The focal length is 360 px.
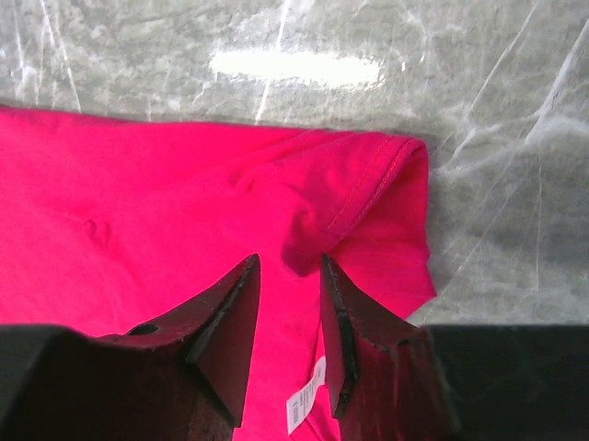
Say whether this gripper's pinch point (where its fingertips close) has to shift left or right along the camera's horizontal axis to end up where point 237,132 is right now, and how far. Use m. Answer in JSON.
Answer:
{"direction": "left", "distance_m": 0.029}

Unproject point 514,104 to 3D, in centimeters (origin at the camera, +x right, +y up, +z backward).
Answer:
(8.3, 4.5, -14.0)

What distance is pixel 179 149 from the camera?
0.679 ft

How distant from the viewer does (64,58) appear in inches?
9.28

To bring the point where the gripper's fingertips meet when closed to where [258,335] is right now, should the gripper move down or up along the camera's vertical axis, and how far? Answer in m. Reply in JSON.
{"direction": "down", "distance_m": 0.057}

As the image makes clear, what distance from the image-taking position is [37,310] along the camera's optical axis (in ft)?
1.212

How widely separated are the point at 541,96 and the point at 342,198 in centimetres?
8.6

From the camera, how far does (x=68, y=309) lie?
1.116 ft

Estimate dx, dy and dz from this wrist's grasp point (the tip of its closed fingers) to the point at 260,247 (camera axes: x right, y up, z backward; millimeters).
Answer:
(-17, 2, -53)

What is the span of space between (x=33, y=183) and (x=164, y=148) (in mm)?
153

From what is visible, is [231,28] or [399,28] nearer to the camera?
[399,28]

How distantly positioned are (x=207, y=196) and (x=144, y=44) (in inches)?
3.73

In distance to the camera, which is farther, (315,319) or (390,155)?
(315,319)

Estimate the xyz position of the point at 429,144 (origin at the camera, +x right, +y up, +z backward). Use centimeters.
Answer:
(5.6, 3.3, -15.9)

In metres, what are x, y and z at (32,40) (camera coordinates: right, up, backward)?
(-0.183, 0.121, -0.243)

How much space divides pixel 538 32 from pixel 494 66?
1.7cm

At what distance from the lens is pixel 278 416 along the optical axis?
257mm

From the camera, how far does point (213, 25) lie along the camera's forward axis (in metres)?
0.183

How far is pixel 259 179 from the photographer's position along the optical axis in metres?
0.178

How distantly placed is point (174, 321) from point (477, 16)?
149 mm

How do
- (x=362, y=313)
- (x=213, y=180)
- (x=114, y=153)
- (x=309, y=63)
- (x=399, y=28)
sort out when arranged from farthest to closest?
1. (x=114, y=153)
2. (x=213, y=180)
3. (x=309, y=63)
4. (x=399, y=28)
5. (x=362, y=313)

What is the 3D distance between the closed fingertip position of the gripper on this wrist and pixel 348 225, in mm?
34

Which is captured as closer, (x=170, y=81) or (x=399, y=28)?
(x=399, y=28)

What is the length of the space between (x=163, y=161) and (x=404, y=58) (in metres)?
0.144

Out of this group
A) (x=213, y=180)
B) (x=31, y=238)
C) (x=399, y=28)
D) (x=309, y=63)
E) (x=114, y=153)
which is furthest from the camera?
(x=31, y=238)

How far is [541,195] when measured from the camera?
14.7 cm

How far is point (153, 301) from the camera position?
0.892 ft
